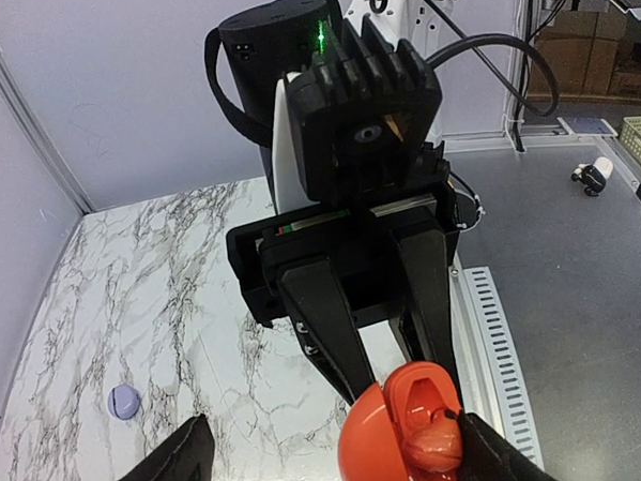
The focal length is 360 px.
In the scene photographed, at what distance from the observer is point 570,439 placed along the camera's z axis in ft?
0.979

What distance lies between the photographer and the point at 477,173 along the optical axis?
606 millimetres

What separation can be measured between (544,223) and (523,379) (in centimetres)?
26.9

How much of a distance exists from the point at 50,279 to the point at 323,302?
780mm

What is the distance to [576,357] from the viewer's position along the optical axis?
36.0 cm

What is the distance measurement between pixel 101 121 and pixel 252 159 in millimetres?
346

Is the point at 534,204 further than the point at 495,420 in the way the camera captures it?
Yes

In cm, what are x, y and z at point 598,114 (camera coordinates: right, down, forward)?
(201.0, -93.4, 197.5)

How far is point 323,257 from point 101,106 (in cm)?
72.7

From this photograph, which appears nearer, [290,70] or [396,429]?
[396,429]

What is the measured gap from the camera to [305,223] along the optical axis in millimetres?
146

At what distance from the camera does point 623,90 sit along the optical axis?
1979 mm

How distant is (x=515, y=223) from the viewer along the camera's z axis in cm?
51.7

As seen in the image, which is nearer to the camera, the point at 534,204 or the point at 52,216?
the point at 534,204

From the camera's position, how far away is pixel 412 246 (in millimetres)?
132

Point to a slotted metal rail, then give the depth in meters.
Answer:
(493, 340), 0.404 meters

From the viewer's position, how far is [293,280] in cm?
12.9

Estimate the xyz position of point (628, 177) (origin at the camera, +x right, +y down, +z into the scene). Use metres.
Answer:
(0.616, -0.132, 0.534)
